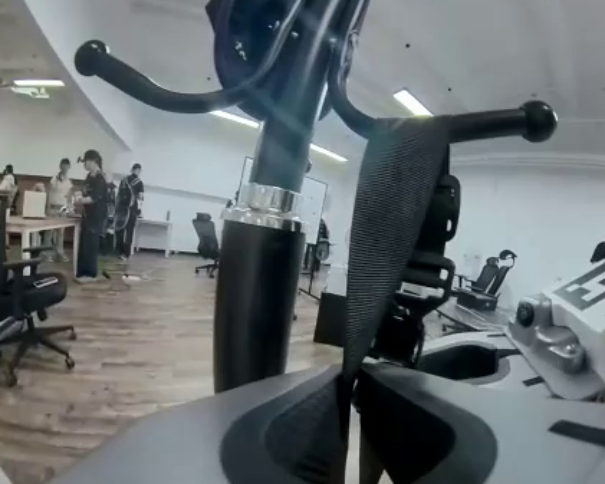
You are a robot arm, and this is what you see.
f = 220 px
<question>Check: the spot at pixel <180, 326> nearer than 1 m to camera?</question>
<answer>No</answer>
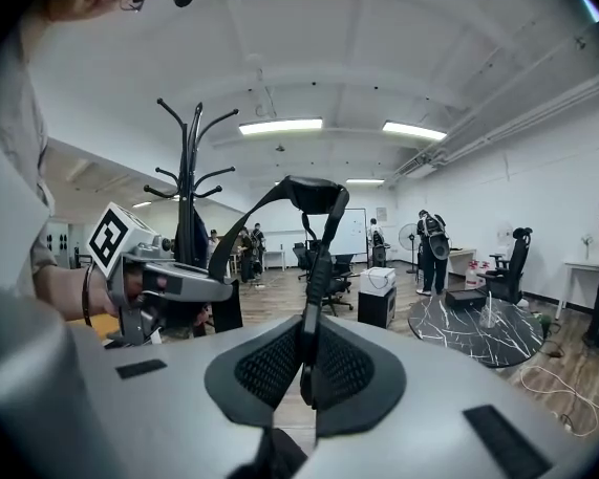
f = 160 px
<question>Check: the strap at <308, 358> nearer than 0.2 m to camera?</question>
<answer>Yes</answer>
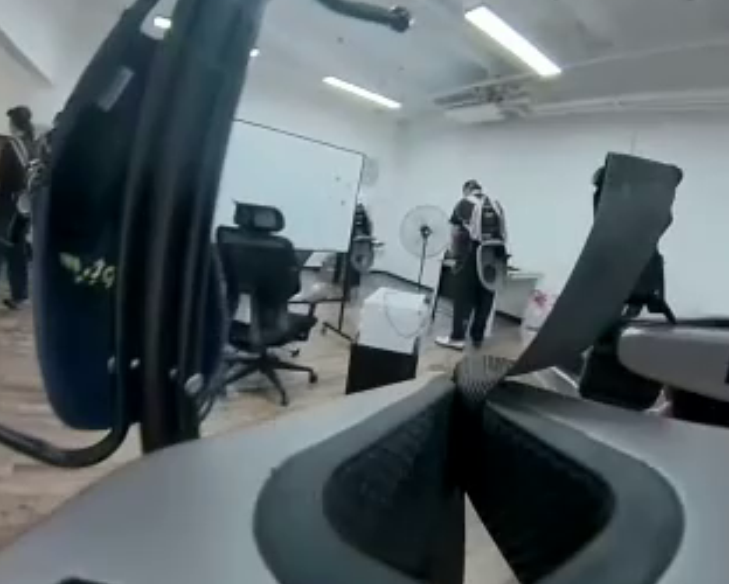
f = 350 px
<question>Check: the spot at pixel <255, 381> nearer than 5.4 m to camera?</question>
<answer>Yes</answer>
